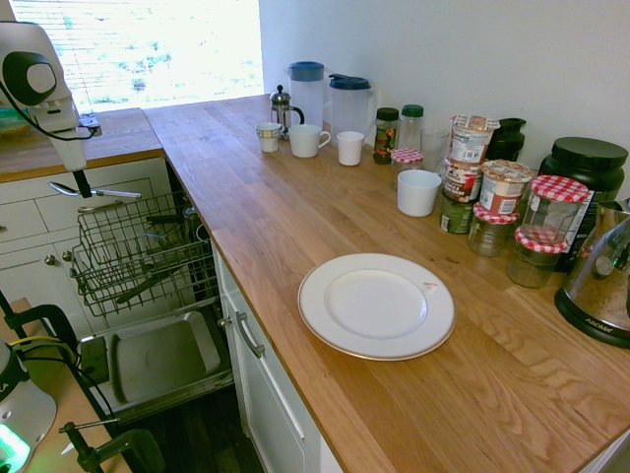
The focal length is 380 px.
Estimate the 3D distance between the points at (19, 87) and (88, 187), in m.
0.279
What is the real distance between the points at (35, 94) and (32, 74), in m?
0.031
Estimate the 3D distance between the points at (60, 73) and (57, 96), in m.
0.044
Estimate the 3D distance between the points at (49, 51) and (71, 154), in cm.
18.7
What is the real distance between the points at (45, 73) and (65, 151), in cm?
13.9
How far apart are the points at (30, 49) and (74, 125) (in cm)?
13.6
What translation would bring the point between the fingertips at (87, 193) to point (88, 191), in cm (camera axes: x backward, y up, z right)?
0.9, 0.4, 0.8
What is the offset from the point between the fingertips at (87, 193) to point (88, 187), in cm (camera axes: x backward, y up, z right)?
1.5, 1.2, 1.1
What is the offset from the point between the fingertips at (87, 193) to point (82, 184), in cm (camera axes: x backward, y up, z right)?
2.6, 1.7, 0.5
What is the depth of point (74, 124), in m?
0.728
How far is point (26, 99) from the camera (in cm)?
63.9
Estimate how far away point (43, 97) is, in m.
0.664
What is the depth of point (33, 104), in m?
0.659
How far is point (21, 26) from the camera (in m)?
0.656
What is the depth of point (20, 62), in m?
0.619
